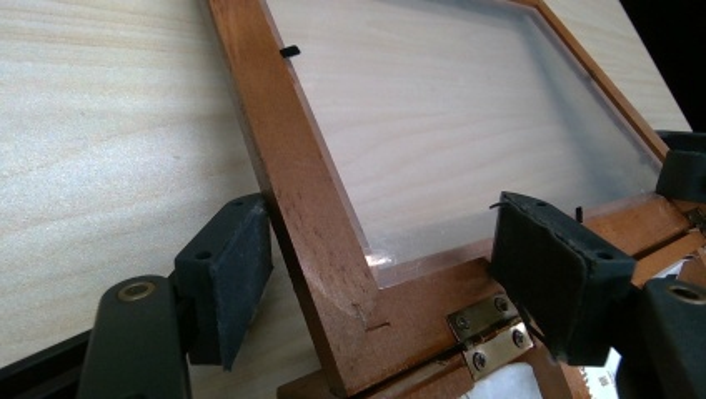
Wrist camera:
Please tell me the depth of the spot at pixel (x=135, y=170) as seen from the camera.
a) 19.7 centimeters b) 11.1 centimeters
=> b)
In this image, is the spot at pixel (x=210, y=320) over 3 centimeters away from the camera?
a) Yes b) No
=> a)
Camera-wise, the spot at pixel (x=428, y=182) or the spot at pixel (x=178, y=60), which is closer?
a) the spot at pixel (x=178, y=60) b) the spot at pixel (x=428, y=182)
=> a)
